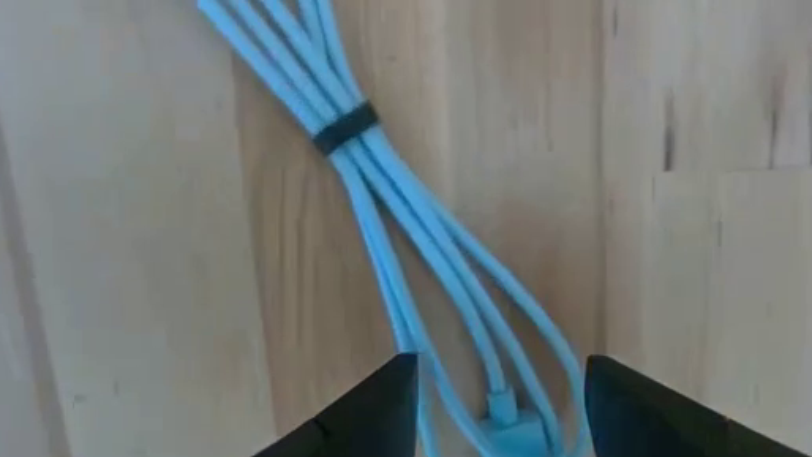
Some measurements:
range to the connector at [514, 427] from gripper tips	0.7 in
